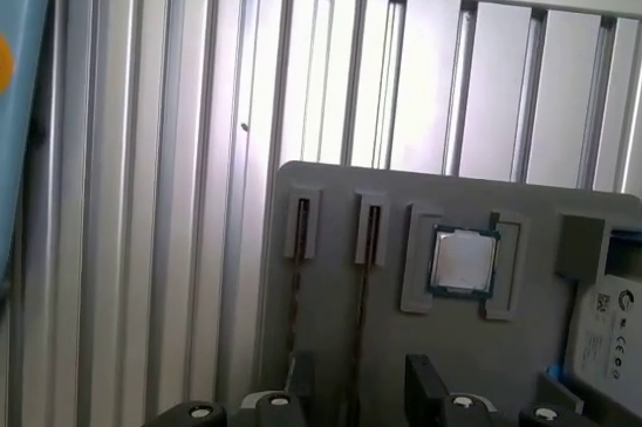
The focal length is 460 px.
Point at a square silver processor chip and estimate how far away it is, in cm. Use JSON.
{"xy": [462, 270], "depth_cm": 24.6}
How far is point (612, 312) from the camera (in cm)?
22.5
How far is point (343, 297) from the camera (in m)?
0.256
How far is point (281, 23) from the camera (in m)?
0.248
